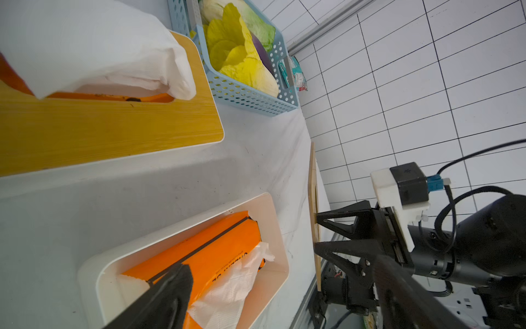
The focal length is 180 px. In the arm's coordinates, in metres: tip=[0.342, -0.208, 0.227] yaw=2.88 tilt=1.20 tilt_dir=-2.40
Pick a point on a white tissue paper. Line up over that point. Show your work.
White tissue paper: at (216, 310)
Spot straight below the gripper: (125, 263)
Error right in the image ≈ 0.063 m
Error up in the image ≈ -0.040 m
Image right, in the arm's axes = (cos(yaw), sin(yaw)) = (cos(2.88), sin(2.88)) = (-0.966, 0.259)
Image up, in the arm's axes = (-sin(yaw), cos(yaw)) = (-0.259, -0.966)
Move = error right × image right + error up × image up = 0.063 × (-0.966, 0.259) + (-0.040) × (-0.259, -0.966) = (-0.050, 0.055) m
New position = tip + move = (0.342, -0.208) + (-0.050, 0.055) = (0.292, -0.153) m
Length of the move = √((-0.050)² + 0.055²) = 0.074 m
Lined up before moving (within 0.02 m)? 0.074 ≥ 0.02, so no
